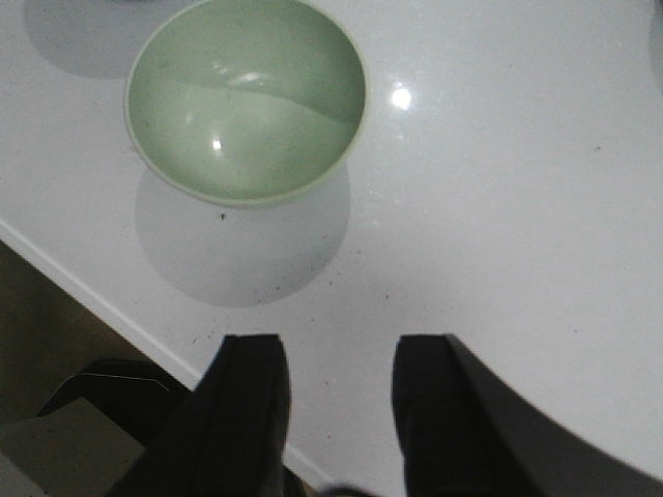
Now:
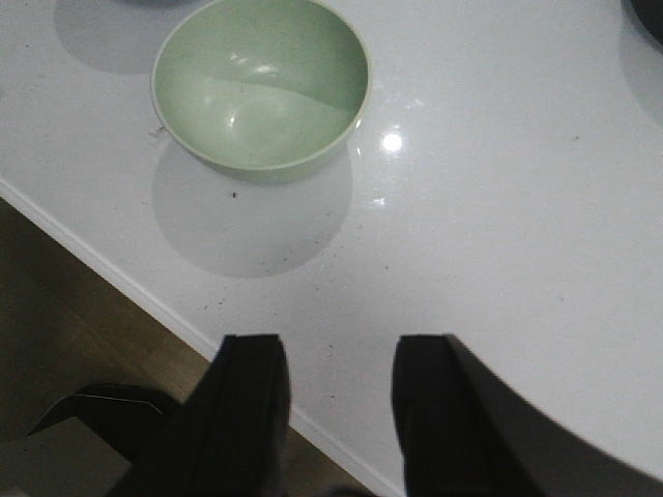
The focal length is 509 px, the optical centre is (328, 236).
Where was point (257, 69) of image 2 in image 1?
[244, 76]
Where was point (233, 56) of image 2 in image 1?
[217, 63]
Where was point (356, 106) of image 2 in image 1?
[355, 119]
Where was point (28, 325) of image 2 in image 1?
[33, 303]
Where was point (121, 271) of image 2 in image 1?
[105, 303]
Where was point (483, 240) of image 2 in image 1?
[491, 264]
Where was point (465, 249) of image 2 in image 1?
[472, 274]
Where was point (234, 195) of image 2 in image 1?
[222, 216]
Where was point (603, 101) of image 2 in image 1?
[627, 102]
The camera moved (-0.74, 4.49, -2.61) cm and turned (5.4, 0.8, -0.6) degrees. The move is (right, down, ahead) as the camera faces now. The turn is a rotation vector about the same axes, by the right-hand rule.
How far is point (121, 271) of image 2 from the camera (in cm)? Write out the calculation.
Same point in image 1: (105, 303)
Lens distortion: small
With the camera's turn undone = (105, 303) rotated by (-5.4, -0.8, 0.6) degrees = (92, 351)
Shift in y = 351 - 271 = 80 px
Pixels from centre = 351 - 236 = 115 px
Depth = (focal length × move down - pixels from centre × move ahead) / shift = (509 × 4.49 - 115 × (-2.61)) / 80 = (2285.41 - (-300.15)) / 80 = 2585.56 / 80 = 32.3 cm
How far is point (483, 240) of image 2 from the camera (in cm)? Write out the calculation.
Same point in image 1: (491, 264)
Lens distortion: small
With the camera's turn undone = (491, 264) rotated by (-5.4, -0.8, 0.6) degrees = (484, 314)
Shift in y = 314 - 240 = 74 px
Pixels from centre = 314 - 236 = 78 px
Depth = (focal length × move down - pixels from centre × move ahead) / shift = (509 × 4.49 - 78 × (-2.61)) / 74 = (2285.41 - (-203.58)) / 74 = 2488.99 / 74 = 33.6 cm
